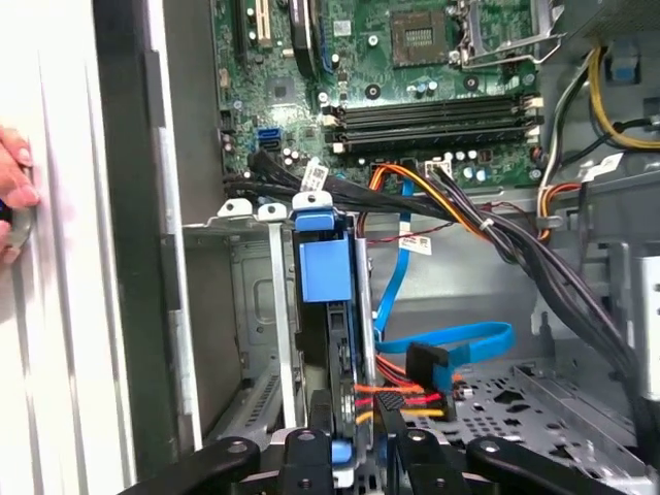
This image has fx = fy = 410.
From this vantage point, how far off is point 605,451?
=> 8.0 inches
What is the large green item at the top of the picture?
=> A circuit board
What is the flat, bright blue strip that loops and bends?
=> A cable
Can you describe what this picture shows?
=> A black robot gripper reaches into an open computer case containing a green motherboard, bundled wires and a blue cable, with a person's fingers visible at the left edge.
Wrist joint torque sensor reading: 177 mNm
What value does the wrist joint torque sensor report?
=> The wrist joint torque sensor reports 177 mNm.
